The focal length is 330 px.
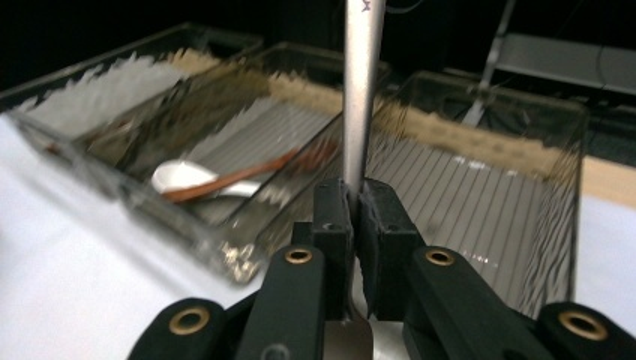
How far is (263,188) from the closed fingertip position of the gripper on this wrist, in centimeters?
11.4

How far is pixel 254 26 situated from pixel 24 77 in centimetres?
87.3

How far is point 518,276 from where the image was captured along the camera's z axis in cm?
24.2

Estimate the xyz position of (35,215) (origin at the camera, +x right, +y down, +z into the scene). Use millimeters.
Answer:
(-275, 34, 315)

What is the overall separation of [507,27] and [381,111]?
1.439m

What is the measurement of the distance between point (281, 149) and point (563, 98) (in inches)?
71.71

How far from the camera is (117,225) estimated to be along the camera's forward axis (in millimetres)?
299

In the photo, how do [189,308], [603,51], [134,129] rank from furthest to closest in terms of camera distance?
[603,51]
[134,129]
[189,308]

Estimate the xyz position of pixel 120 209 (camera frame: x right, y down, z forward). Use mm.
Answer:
(-191, 28, 315)

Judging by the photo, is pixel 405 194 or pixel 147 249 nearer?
pixel 147 249

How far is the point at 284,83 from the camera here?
436mm

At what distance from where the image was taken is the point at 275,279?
0.062 metres

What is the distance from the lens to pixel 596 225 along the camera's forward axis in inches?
10.79

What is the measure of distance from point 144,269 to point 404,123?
290 millimetres

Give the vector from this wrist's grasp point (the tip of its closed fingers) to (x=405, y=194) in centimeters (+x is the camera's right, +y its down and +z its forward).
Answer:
(7.5, 0.7, 19.8)

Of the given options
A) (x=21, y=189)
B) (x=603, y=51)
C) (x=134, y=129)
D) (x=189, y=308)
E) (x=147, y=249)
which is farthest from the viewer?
(x=603, y=51)

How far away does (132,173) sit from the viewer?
32.3 cm

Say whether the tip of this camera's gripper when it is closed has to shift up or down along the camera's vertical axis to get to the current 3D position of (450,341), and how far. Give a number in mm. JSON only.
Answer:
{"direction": "down", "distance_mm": 19}

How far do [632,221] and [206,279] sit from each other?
1.172 feet

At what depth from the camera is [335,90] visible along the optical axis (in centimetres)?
40.3

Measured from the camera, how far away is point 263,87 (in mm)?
435

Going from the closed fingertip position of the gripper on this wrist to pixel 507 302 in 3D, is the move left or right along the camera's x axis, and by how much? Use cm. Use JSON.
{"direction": "right", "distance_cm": 12.5}

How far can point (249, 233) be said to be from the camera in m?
0.225

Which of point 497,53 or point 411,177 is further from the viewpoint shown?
point 497,53

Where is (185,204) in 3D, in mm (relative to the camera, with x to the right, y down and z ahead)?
(-126, 24, 311)

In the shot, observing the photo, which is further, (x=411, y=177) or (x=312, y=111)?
(x=312, y=111)

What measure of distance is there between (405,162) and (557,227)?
15.3 cm
